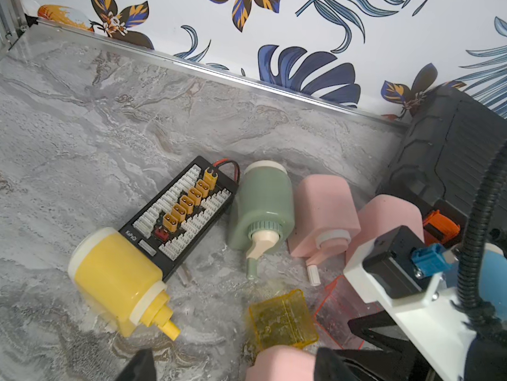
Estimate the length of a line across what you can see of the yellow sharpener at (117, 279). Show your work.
Physical span ~ 11.4 cm
Edges: (80, 244), (176, 336)
Span in pixels = sqrt((176 - 80)**2 + (336 - 244)**2) = 133 px
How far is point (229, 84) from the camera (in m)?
0.504
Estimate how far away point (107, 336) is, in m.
0.283
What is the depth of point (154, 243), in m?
0.320
